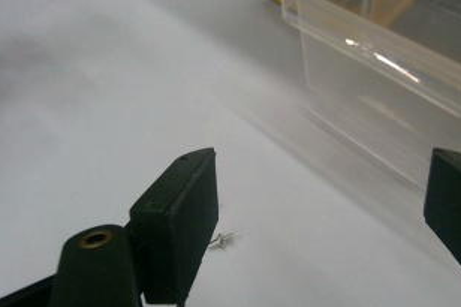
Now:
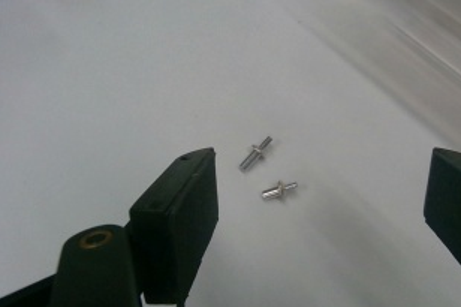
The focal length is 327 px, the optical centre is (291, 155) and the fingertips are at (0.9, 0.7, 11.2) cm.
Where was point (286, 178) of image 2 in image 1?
[225, 231]
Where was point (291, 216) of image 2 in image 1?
[230, 260]
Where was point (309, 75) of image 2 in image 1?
[243, 152]
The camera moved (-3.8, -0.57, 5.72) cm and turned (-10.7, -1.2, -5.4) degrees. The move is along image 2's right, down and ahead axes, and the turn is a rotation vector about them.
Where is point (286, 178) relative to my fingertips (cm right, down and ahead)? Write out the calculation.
Same point in image 1: (225, 231)
Lens distortion: small
With the camera's turn undone = (225, 231) rotated by (10.7, 1.2, 5.4) degrees = (230, 163)
Disparity in x = 230 - 286 = -56 px
Pixels from centre = 230 - 291 = -61 px
Depth = (focal length · move right - pixels from centre · move ahead) / disparity = (327 · (-3.8) - (-61) · 5.72) / (-56) = (-1242.6 - (-348.92)) / (-56) = -893.68 / (-56) = 16.0 cm
Right of the camera = (x - centre x) · depth / focal length = (286 - 291) · 16.0 / 327 = -0.2 cm
Down from the camera = (y - centre y) · depth / focal length = (178 - 155) · 16.0 / 327 = 1.1 cm
From the fingertips = (right, down, depth) - fingertips = (-0.2, 1.1, 16.0) - (0.9, 0.7, 11.2) = (-1.1, 0.4, 4.8) cm
Between the fingers? no
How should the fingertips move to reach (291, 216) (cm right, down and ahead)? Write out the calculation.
Same point in image 1: (230, 260)
Lens distortion: small
With the camera's turn undone = (230, 260) rotated by (10.7, 1.2, 5.4) degrees = (233, 190)
Disparity in x = 233 - 291 = -58 px
Pixels from centre = 233 - 291 = -58 px
Depth = (focal length · move right - pixels from centre · move ahead) / disparity = (327 · (-3.8) - (-58) · 5.72) / (-58) = (-1242.6 - (-331.76)) / (-58) = -910.84 / (-58) = 15.7 cm
Right of the camera = (x - centre x) · depth / focal length = (291 - 291) · 15.7 / 327 = 0.0 cm
Down from the camera = (y - centre y) · depth / focal length = (216 - 155) · 15.7 / 327 = 2.9 cm
From the fingertips = (right, down, depth) - fingertips = (0.0, 2.9, 15.7) - (0.9, 0.7, 11.2) = (-0.9, 2.2, 4.5) cm
Between the fingers? no
